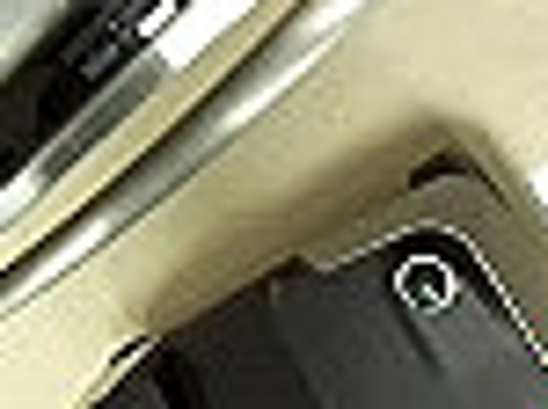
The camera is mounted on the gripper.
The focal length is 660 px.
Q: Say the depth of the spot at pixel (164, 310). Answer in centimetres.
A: 111.7
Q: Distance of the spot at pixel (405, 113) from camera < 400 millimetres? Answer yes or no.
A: no
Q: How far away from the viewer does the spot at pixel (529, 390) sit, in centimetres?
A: 59.8
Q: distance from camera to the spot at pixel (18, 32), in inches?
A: 8.3
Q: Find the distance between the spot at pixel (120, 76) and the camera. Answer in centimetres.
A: 23.9
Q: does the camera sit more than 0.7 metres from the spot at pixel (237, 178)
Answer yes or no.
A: yes
